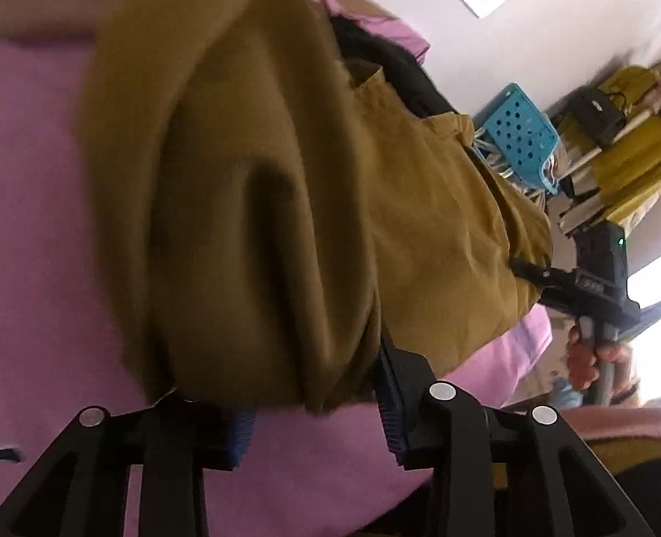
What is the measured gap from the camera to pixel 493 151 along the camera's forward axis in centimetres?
85.3

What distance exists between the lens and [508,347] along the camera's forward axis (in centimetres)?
31.6

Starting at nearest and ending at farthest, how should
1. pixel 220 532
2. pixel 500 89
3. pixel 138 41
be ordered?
1. pixel 138 41
2. pixel 220 532
3. pixel 500 89

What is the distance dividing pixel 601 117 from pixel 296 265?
1.221 m

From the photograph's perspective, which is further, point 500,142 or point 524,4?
point 500,142

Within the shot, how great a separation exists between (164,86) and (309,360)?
2.82 inches

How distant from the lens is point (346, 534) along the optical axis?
148 millimetres

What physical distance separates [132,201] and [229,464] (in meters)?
0.062

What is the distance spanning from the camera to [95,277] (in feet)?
0.416

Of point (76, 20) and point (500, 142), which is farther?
point (500, 142)

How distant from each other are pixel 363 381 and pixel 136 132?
0.088 meters

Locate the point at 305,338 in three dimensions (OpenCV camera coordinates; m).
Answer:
(-0.006, 0.017, 0.082)

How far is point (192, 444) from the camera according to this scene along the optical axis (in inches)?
2.53

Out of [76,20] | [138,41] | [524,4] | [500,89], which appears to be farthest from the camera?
[500,89]

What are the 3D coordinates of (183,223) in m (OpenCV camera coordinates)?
(-0.031, -0.009, 0.069)

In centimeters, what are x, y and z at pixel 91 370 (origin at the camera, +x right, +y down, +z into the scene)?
(-9.3, 4.2, 11.1)

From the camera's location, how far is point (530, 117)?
745 mm

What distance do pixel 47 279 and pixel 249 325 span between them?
0.104m

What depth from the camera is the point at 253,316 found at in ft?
0.253

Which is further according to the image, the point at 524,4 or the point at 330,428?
the point at 524,4

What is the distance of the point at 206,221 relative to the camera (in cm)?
6.8

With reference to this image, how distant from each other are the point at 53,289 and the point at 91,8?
19.7 centimetres

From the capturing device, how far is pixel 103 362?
11.6 cm
